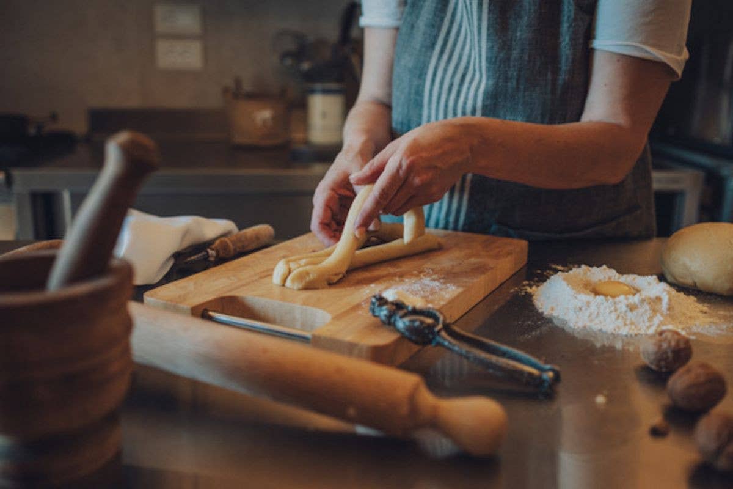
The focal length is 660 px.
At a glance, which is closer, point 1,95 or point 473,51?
point 473,51

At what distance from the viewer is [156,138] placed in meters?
2.85

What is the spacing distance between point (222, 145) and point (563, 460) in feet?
7.81

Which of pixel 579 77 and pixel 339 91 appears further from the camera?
pixel 339 91

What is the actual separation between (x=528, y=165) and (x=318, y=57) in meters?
1.87

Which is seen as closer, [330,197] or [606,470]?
[606,470]

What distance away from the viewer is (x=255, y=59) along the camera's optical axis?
9.39 feet

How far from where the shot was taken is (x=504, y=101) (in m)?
1.34

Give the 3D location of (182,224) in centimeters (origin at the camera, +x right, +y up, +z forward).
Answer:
(-31, 3, 113)

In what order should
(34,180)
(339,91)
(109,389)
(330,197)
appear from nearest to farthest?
(109,389) → (330,197) → (34,180) → (339,91)

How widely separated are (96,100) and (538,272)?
2.35 metres

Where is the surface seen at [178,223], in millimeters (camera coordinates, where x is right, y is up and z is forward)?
(-323, 36, 1134)

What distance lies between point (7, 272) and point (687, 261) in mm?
914

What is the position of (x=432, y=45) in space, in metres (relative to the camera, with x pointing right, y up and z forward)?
(0.14, 0.43, 1.42)

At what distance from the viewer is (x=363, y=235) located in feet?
3.50

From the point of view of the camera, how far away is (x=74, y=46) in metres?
2.79

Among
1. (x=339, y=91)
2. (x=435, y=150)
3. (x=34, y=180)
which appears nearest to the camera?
(x=435, y=150)

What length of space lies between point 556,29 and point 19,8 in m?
2.38

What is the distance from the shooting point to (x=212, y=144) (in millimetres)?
2742

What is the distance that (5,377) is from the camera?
44cm

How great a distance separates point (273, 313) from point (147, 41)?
2250 mm

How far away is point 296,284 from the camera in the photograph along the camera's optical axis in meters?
0.96

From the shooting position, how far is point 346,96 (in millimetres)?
2820
